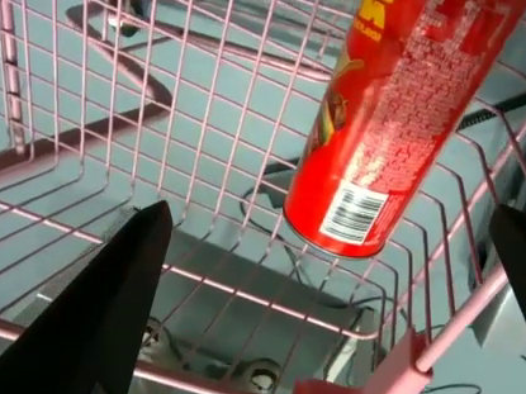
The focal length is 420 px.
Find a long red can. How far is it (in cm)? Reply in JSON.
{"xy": [422, 48], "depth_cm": 17.8}
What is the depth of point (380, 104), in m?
0.194
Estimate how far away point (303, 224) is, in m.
0.238
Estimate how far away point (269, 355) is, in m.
1.353
